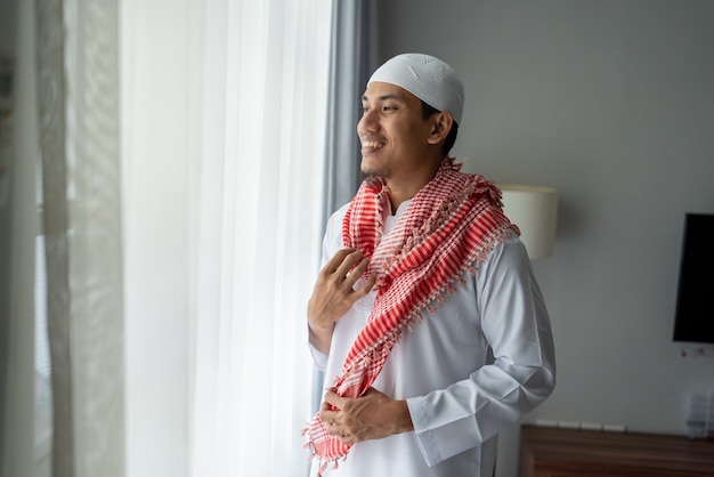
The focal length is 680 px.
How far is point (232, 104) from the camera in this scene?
4.45ft

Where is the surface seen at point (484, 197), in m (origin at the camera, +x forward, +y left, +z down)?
(1.53, -0.28, -0.09)

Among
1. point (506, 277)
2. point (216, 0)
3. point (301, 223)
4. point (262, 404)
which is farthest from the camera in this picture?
point (301, 223)

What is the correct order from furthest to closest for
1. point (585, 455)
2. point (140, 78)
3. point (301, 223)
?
point (585, 455) > point (301, 223) > point (140, 78)

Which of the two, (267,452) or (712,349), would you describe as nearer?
(267,452)

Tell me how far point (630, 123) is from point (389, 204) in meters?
1.86

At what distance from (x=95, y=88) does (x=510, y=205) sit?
2.17 meters

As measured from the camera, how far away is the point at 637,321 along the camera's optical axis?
122 inches

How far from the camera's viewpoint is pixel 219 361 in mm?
1315

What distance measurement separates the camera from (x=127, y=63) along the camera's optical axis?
34.1 inches

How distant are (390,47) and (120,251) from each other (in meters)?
2.59

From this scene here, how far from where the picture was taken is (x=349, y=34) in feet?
7.67

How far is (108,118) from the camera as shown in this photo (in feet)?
2.31

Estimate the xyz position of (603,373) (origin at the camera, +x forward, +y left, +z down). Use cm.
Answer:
(312, -113, 62)

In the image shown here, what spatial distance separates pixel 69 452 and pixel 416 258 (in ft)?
2.98

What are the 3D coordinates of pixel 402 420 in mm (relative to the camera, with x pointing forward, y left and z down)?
(1373, -91, 366)

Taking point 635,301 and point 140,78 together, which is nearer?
point 140,78

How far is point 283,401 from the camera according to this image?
1.96m

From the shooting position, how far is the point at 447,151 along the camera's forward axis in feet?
5.36

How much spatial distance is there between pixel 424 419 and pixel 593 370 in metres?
2.01

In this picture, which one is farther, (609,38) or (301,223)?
(609,38)

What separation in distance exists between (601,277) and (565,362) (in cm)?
42

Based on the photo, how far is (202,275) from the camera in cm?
119
